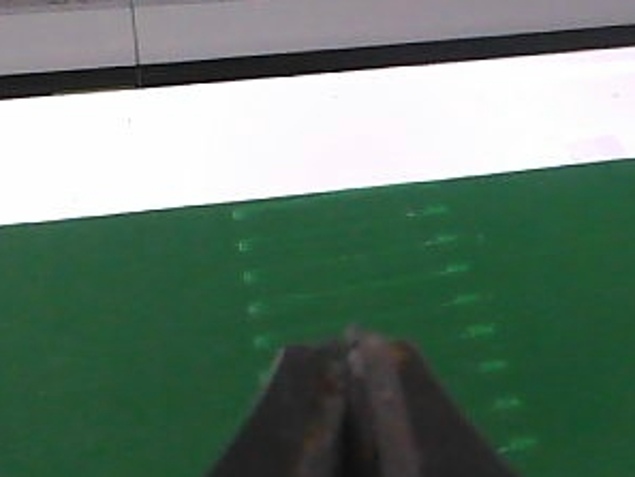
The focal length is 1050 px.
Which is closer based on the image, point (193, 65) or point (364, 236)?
point (364, 236)

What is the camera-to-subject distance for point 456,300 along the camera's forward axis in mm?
367

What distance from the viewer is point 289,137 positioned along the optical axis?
1.746ft

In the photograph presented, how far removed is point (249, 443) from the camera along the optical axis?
95 millimetres

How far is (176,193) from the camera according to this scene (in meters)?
0.502

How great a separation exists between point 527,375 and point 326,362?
0.797 ft

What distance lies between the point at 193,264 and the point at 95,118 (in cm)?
19.1

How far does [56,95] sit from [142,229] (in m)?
0.197

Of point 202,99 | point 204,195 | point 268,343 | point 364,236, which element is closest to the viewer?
point 268,343

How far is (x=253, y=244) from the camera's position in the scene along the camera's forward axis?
384 millimetres

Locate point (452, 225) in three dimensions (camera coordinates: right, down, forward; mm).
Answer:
(51, -5, 392)

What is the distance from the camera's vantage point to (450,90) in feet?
1.841

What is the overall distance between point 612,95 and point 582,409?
273mm

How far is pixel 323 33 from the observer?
0.565 metres

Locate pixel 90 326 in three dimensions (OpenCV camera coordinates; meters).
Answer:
(-0.076, 0.029, 0.356)

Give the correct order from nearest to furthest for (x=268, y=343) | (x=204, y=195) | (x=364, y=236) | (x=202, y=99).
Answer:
(x=268, y=343)
(x=364, y=236)
(x=204, y=195)
(x=202, y=99)

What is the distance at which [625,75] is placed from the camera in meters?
0.572

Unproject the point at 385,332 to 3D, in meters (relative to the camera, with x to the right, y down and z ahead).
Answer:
(0.023, 0.032, 0.357)

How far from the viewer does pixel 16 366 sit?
1.131 ft

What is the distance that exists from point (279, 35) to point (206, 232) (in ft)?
0.670

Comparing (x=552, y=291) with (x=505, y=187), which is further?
(x=505, y=187)

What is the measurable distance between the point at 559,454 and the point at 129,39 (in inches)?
13.00

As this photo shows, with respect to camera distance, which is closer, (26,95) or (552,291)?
(552,291)
